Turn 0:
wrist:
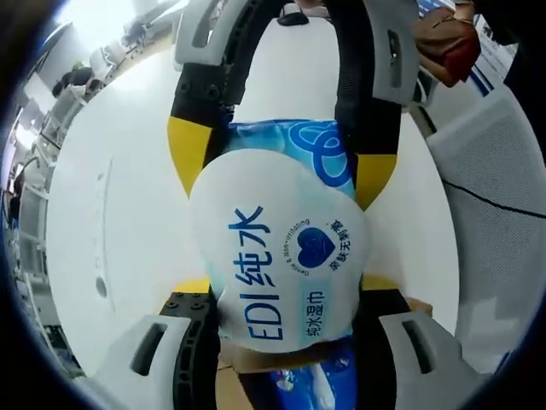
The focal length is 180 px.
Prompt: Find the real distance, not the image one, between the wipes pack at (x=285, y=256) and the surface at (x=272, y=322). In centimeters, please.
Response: 3.7 cm.

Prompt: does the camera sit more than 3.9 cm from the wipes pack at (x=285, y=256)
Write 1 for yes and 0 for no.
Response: 1

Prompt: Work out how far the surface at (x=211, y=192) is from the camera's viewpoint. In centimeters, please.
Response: 7.0 cm.

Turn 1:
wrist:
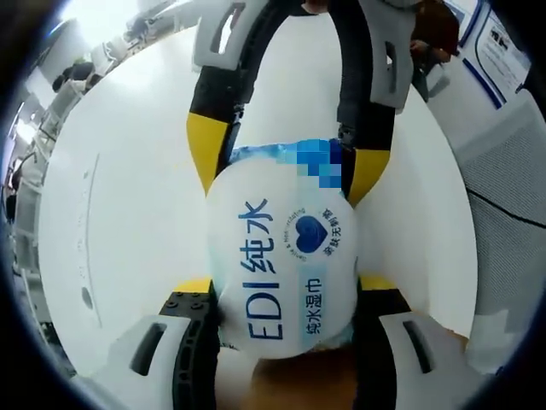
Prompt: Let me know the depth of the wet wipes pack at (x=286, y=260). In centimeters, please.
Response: 7.5 cm.

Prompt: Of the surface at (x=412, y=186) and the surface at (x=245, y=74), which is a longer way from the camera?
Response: The surface at (x=412, y=186).

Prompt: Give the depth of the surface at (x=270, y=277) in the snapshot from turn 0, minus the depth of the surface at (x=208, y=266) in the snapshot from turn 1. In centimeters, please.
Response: -7.0 cm.

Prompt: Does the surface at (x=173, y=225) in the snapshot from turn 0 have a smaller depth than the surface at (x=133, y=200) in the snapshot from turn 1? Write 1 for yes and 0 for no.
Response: 0

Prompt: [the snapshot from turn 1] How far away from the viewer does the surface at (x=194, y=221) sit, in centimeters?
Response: 15.1 cm.

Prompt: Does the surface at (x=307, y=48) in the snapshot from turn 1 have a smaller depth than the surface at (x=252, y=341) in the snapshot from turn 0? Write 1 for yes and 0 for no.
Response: 0

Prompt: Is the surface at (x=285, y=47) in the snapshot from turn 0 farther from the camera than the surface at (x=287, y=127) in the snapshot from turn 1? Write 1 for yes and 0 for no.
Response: 1

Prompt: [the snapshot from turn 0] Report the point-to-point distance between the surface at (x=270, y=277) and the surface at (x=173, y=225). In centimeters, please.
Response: 17.8 cm.

